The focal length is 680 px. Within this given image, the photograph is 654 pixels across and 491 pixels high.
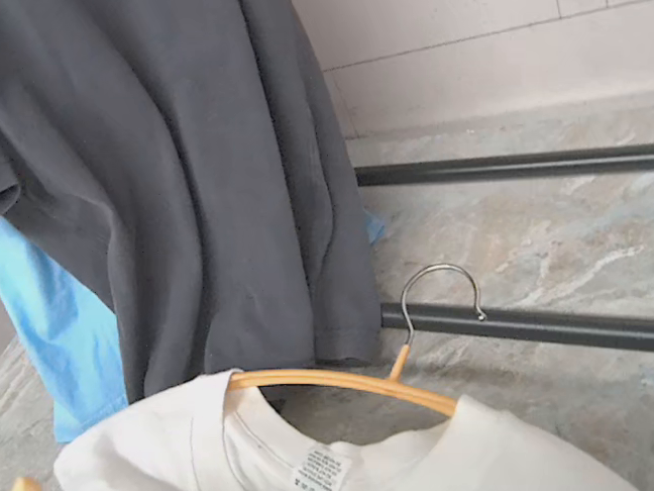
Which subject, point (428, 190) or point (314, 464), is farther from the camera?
point (428, 190)

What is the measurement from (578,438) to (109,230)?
353 millimetres

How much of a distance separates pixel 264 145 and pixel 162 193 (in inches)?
3.45

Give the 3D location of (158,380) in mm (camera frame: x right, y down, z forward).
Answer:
(-141, 103, 548)

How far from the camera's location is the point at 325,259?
55.2 centimetres

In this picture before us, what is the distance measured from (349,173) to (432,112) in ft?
0.675

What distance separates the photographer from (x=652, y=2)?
59.1 cm

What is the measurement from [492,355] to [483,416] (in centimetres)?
17.3

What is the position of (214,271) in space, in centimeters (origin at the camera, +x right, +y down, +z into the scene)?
(-9.2, 1.9, 53.2)

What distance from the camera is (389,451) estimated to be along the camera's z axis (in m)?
0.356

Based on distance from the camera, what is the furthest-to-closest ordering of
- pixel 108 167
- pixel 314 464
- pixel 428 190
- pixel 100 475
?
pixel 428 190 > pixel 108 167 > pixel 100 475 > pixel 314 464

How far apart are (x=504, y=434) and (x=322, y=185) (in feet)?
0.834

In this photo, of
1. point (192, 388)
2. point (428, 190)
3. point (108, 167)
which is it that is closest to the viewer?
point (192, 388)

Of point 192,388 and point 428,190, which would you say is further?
point 428,190

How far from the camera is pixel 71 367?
600mm

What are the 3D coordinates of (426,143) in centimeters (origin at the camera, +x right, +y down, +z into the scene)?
(9.4, -9.5, 69.8)

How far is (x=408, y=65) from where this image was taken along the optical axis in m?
0.698

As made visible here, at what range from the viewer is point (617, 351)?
473 mm

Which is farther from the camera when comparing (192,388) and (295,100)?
(295,100)

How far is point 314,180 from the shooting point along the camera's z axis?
53.2 centimetres

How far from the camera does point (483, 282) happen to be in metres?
0.557

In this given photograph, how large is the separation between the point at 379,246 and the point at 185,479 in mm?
300

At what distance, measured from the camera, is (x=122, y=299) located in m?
0.522
